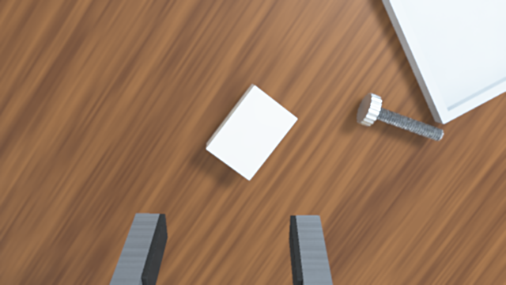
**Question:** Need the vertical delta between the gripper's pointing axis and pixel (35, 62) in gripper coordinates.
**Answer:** Up by 1.1 inches.

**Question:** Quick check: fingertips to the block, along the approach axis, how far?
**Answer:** 3.6 inches.

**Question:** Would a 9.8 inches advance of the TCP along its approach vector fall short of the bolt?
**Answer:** No.

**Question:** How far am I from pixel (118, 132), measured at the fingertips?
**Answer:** 4.9 inches.

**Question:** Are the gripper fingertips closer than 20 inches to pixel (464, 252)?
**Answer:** Yes.

